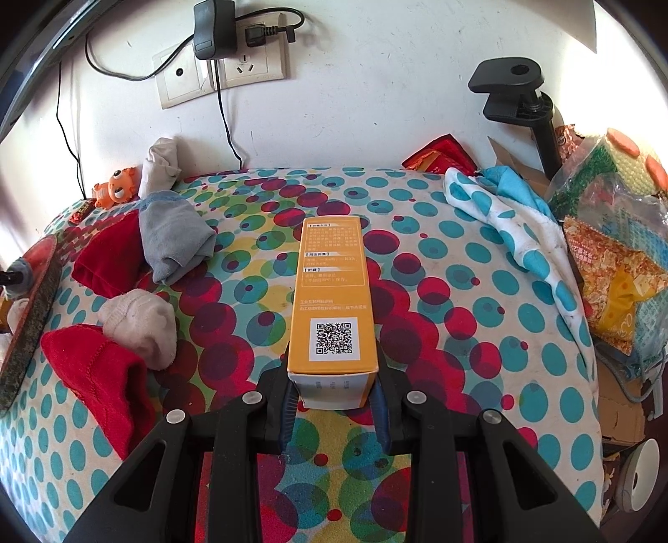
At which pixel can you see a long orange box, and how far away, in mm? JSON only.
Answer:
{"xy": [334, 292], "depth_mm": 102}

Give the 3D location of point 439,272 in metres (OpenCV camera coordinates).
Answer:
(0.076, -0.008, 0.172)

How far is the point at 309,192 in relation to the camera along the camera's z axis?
25.0cm

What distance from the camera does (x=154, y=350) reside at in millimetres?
114

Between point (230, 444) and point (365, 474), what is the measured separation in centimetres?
7.2

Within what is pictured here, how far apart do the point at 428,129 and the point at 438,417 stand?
29.2cm

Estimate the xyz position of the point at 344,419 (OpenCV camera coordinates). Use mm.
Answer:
(5, 66, 113)

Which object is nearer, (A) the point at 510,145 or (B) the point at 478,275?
(B) the point at 478,275

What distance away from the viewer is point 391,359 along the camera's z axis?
13.2 cm

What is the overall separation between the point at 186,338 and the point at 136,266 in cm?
10.0

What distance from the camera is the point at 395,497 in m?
0.084

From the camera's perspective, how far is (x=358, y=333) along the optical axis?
9.2 centimetres

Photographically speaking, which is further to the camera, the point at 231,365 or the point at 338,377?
the point at 231,365

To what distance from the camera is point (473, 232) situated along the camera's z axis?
200 mm

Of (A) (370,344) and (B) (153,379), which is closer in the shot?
(A) (370,344)

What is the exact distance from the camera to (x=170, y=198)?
192 millimetres

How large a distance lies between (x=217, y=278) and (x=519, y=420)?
220 millimetres

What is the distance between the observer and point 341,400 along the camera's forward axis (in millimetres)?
103
